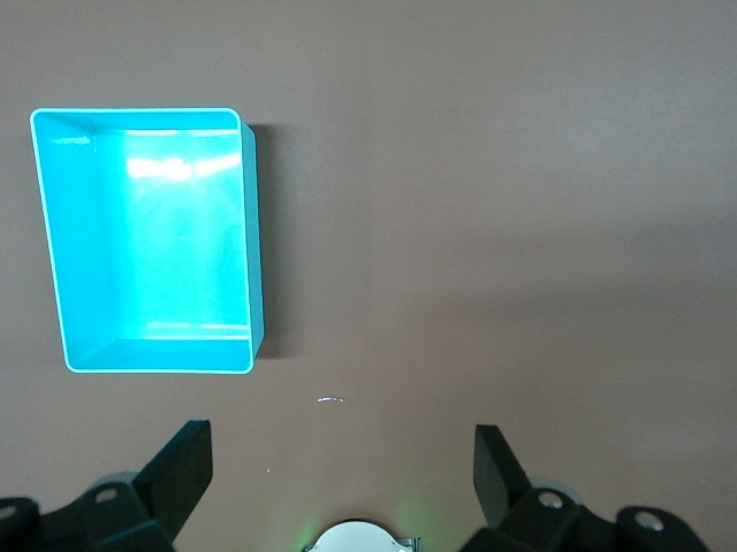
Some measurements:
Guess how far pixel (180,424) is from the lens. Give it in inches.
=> 27.2 in.
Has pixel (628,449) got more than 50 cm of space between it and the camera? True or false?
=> True.
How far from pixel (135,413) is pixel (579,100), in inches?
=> 31.2 in.
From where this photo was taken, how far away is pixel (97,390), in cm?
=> 67.9 cm.
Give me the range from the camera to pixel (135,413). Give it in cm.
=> 68.7 cm.
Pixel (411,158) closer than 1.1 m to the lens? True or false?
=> True.
